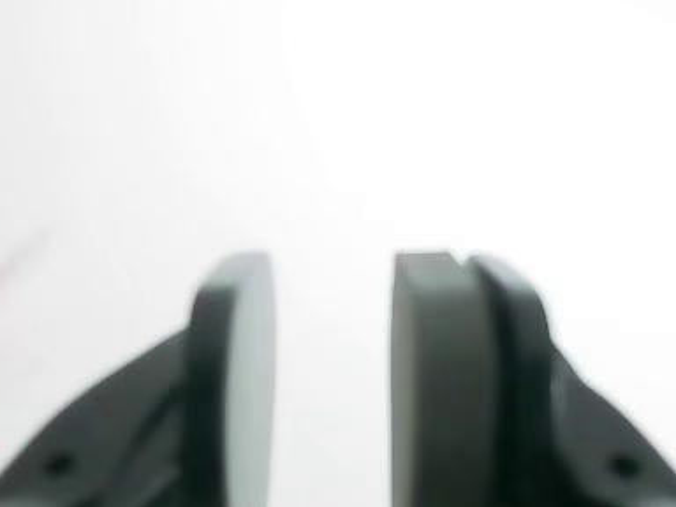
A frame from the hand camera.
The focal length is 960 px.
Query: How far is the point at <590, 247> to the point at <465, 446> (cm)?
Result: 17.1 centimetres
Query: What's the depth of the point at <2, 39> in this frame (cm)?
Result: 33.4 centimetres
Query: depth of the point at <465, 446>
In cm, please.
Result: 8.9 centimetres
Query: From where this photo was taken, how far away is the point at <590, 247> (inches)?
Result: 9.8 inches
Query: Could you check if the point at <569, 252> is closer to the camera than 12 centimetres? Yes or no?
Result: No
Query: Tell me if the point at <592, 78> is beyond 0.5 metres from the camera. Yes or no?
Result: No
